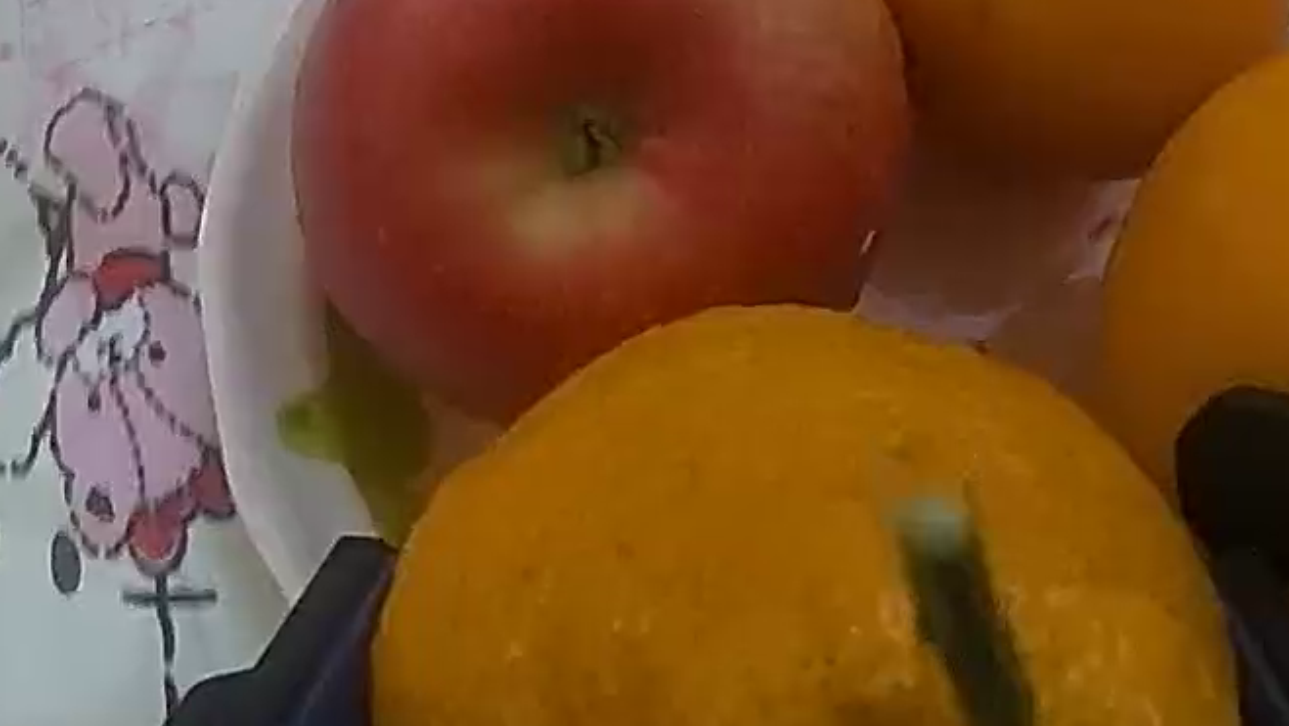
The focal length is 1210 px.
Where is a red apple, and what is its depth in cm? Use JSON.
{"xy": [607, 85], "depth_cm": 12.8}
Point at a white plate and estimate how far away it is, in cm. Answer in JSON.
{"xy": [977, 261], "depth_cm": 19.5}
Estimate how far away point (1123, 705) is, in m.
0.075
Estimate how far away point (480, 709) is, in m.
0.081
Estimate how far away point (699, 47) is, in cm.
12.8
